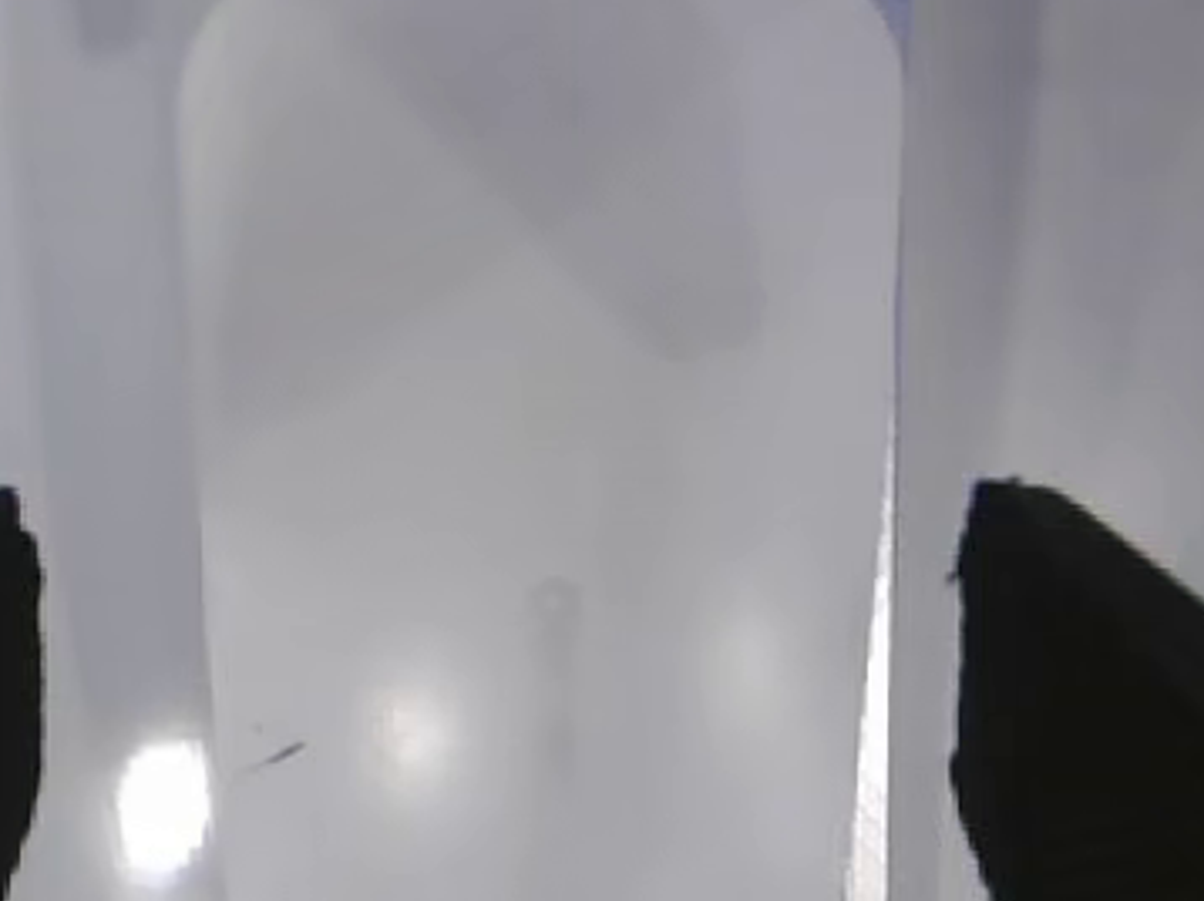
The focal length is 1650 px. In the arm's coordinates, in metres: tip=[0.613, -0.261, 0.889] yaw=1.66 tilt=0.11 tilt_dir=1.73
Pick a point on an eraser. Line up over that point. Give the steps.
Eraser: at (539, 509)
Where the gripper would land: (458, 416)
Offset right in the picture ≈ 0.007 m
Offset up in the picture ≈ -0.010 m
Picture right, in the arm's axes = (cos(yaw), sin(yaw)) = (cos(1.66), sin(1.66)) = (-0.089, 0.996)
Picture up, in the arm's axes = (-sin(yaw), cos(yaw)) = (-0.996, -0.089)
Move = offset right · picture right + offset up · picture up = 0.007 · (-0.089, 0.996) + (-0.010) · (-0.996, -0.089) = (0.009, 0.008) m
Target = tip + move = (0.613, -0.261) + (0.009, 0.008) = (0.622, -0.253) m
Length of the move = √(0.009² + 0.008²) = 0.012 m
Lined up already (within 0.02 m)? 0.012 < 0.02, so yes
